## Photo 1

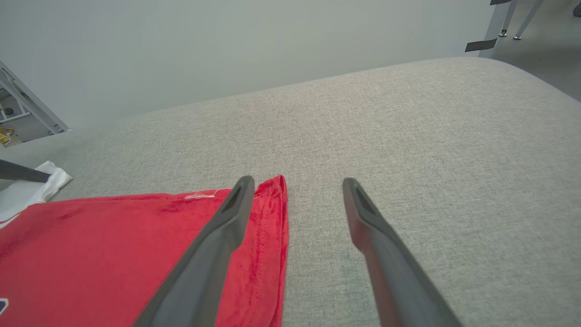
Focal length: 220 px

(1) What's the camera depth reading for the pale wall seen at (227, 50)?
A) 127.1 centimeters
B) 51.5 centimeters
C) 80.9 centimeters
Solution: B) 51.5 centimeters
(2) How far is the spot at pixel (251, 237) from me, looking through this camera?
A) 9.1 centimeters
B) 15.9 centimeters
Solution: B) 15.9 centimeters
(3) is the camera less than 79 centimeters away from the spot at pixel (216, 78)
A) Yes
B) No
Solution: A) Yes
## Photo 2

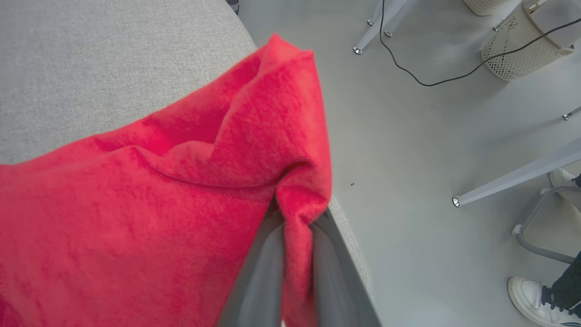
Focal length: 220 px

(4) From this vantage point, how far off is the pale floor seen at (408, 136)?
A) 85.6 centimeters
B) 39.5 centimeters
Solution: A) 85.6 centimeters
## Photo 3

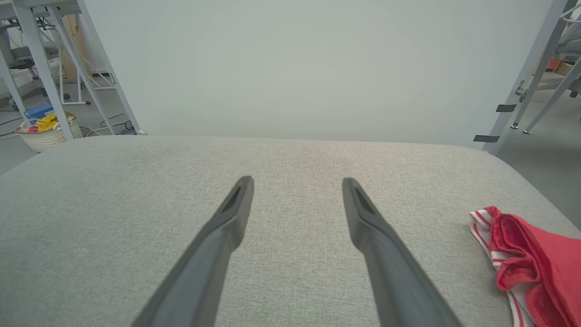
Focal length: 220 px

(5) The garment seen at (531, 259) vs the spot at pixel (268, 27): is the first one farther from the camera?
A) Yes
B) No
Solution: B) No
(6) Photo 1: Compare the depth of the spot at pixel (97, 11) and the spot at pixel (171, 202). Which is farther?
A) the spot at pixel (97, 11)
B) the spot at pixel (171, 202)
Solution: A) the spot at pixel (97, 11)
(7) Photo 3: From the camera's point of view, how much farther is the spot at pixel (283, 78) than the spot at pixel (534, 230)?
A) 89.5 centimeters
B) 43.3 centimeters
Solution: B) 43.3 centimeters
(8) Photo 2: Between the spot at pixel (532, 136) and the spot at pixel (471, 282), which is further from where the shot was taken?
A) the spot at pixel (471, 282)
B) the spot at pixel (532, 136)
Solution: B) the spot at pixel (532, 136)
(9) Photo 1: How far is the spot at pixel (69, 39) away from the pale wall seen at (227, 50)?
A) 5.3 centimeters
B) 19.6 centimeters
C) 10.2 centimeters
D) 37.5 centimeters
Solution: D) 37.5 centimeters
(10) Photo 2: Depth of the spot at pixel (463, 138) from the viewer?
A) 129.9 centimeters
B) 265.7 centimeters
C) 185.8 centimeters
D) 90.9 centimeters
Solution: D) 90.9 centimeters
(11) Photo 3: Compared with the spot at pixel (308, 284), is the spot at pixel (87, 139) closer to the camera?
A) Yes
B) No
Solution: B) No
